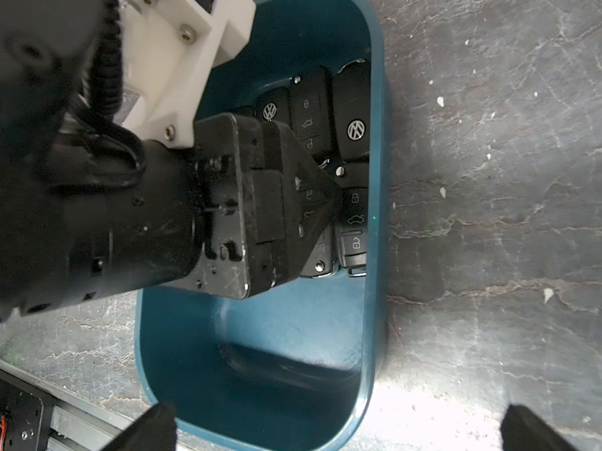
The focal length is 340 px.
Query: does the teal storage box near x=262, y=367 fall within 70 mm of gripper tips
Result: No.
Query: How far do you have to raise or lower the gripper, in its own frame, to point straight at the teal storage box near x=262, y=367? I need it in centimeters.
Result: 11.1 cm down.
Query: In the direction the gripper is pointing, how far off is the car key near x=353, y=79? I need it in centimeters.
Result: Roughly 18.2 cm.
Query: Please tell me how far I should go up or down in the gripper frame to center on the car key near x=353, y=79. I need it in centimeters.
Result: 7.0 cm up.
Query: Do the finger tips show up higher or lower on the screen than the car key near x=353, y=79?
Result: Lower.
